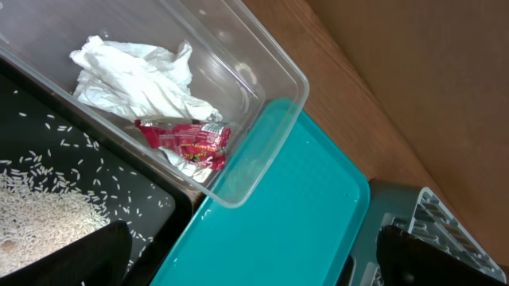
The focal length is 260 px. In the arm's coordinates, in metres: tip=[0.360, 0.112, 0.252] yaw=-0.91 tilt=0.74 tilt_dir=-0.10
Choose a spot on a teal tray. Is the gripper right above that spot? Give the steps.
Teal tray: at (276, 241)
Spot straight below the gripper: (142, 180)
Offset right in the image ≈ 0.202 m
Offset up in the image ≈ -0.107 m
Image right, in the arm's axes = (cos(yaw), sin(yaw)) = (cos(-0.91), sin(-0.91)) = (0.614, -0.790)
Image up, in the arm's axes = (-sin(yaw), cos(yaw)) = (0.790, 0.614)
Move = offset right × image right + offset up × image up = 0.202 × (0.614, -0.790) + (-0.107) × (0.790, 0.614) = (0.039, -0.225) m
New position = tip + move = (0.360, 0.112) + (0.039, -0.225) = (0.399, -0.113) m
Distance to move = √(0.039² + (-0.225)²) = 0.228 m
Lined up (within 0.02 m)? 0.228 ≥ 0.02, so no
